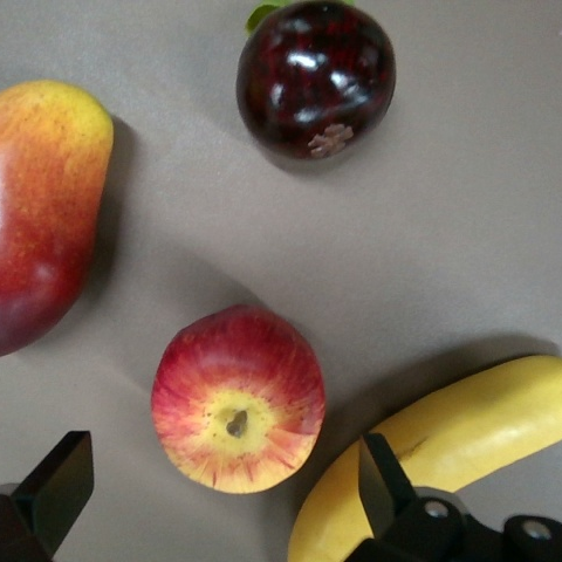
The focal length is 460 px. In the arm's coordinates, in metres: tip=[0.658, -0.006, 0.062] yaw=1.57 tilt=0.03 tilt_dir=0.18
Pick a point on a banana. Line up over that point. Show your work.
Banana: pixel (514, 409)
Where the gripper would land: (226, 451)
Gap right in the image: about 0.123 m
Gap up in the image: about 0.003 m
Image right, in the arm's axes = (cos(yaw), sin(yaw)) = (cos(1.57), sin(1.57)) = (0.001, 1.000)
Image up, in the arm's axes = (-sin(yaw), cos(yaw)) = (-1.000, 0.001)
Move = gap right * image right + gap up * image up = 0.123 * (0.001, 1.000) + 0.003 * (-1.000, 0.001) = (-0.003, 0.123) m
Goal = tip + move = (0.658, -0.006) + (-0.003, 0.123) = (0.655, 0.117) m
Distance to move = sqrt((-0.003)^2 + 0.123^2) = 0.123 m
Lined up already (within 0.02 m)? 0.123 >= 0.02, so no
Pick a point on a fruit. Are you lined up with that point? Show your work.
Fruit: pixel (239, 401)
Where the gripper would land: (226, 451)
Gap right in the image: about 0.006 m
Gap up in the image: about 0.020 m
Image right, in the arm's axes = (cos(yaw), sin(yaw)) = (cos(1.57), sin(1.57)) = (0.001, 1.000)
Image up, in the arm's axes = (-sin(yaw), cos(yaw)) = (-1.000, 0.001)
Move = gap right * image right + gap up * image up = 0.006 * (0.001, 1.000) + 0.020 * (-1.000, 0.001) = (-0.020, 0.006) m
Goal = tip + move = (0.658, -0.006) + (-0.020, 0.006) = (0.638, 0.000) m
Distance to move = sqrt((-0.020)^2 + 0.006^2) = 0.021 m
Lined up (within 0.02 m)? 0.021 >= 0.02, so no
